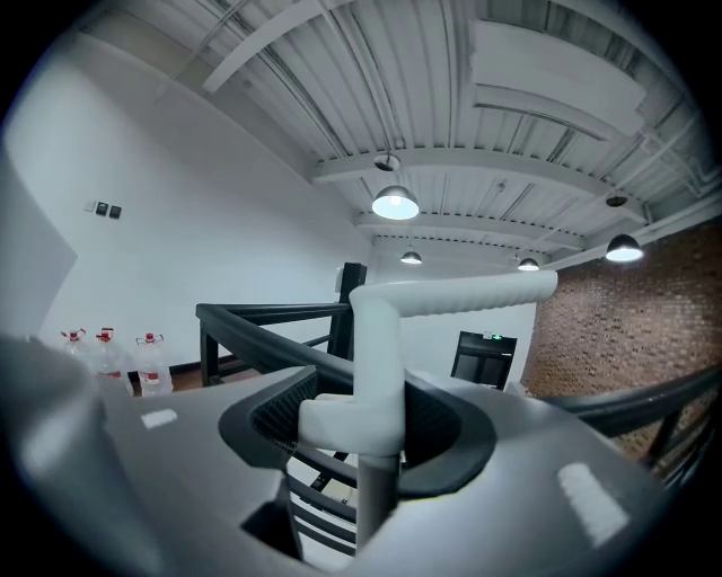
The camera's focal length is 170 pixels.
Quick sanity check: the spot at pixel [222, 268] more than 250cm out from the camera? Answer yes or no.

no

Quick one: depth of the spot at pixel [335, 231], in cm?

337.2

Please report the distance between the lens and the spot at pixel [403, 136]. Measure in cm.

168.1

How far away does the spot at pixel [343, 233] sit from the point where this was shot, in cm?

365.6

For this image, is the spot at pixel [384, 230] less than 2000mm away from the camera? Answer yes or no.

no

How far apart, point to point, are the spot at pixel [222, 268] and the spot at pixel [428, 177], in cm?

311.4

